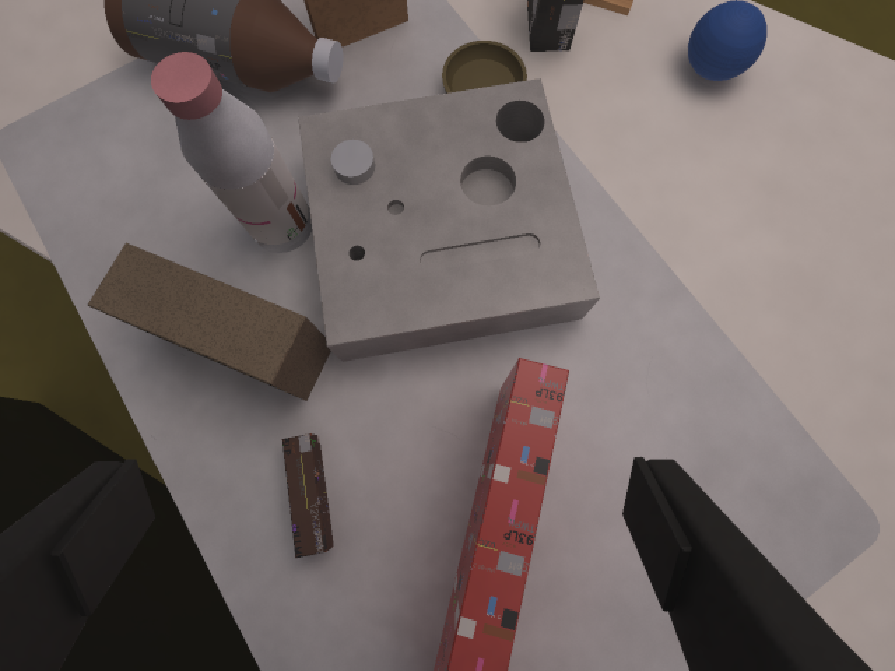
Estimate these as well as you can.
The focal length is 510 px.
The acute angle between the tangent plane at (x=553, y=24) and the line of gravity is 0 deg.
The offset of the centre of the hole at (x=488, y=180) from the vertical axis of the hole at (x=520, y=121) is 2 inches.
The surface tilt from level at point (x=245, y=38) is 38 deg.
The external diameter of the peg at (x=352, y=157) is 1 inch.
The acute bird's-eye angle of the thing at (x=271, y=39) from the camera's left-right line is 17 deg.
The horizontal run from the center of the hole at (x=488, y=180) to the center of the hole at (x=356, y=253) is 4 inches.
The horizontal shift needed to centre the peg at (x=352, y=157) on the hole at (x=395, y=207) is 2 inches.
